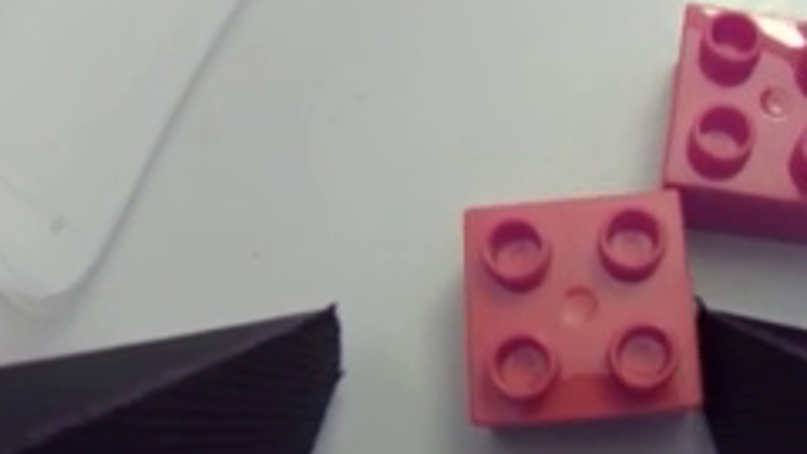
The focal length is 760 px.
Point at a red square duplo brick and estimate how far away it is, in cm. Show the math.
Pixel: (580, 290)
Opposite edges: (468, 319), (689, 300)
Apparent size = sqrt((689 - 468)^2 + (319 - 300)^2) = 222 px
True size ≈ 3.0 cm
Distance = focal length * true size / apparent size = 760 * 3.0 / 222 = 10.3 cm
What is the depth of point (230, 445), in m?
0.072
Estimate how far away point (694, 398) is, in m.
0.095
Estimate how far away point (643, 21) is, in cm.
14.0
